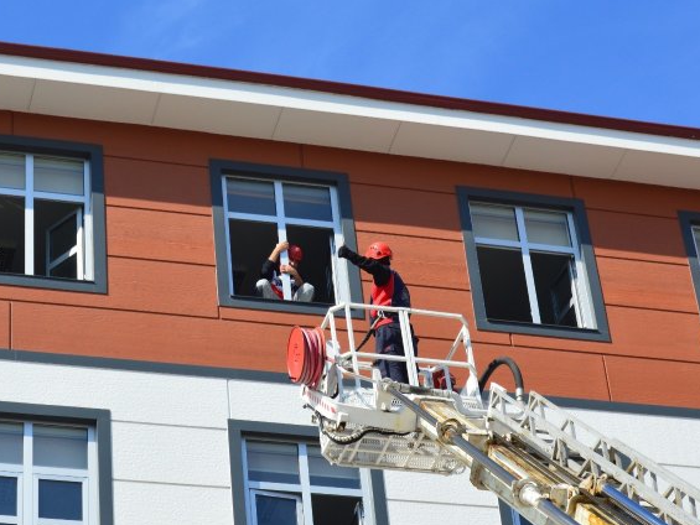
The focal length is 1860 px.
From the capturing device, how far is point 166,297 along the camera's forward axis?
753 inches

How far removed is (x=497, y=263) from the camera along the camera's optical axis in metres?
21.7

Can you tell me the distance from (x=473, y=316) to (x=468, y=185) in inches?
73.5

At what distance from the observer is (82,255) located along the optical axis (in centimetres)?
1938

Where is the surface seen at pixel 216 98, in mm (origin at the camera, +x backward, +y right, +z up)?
(-20026, -1443, 1771)

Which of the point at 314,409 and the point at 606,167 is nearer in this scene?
the point at 314,409

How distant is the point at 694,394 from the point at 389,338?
17.3 ft

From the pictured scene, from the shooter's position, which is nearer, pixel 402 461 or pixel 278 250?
pixel 402 461

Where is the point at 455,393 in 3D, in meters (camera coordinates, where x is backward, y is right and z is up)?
(-15.32, 0.87, -1.08)

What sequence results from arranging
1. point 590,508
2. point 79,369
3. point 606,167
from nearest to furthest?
1. point 590,508
2. point 79,369
3. point 606,167

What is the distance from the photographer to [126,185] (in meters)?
19.9

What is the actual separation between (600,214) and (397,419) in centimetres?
736

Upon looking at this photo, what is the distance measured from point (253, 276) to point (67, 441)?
3961 mm

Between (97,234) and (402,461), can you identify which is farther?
(97,234)

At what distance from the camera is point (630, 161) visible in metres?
21.7

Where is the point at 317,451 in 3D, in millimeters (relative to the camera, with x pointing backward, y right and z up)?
(-18834, -327, -1920)

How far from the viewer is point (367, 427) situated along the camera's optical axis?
15.0 metres

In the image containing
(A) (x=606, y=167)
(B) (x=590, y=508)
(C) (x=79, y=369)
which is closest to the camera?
(B) (x=590, y=508)

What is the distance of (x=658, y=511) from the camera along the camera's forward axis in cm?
1371

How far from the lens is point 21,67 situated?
19.4 metres

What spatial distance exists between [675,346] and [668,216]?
192 centimetres

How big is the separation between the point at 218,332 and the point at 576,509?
6341mm

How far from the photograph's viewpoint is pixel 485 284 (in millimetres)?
22235
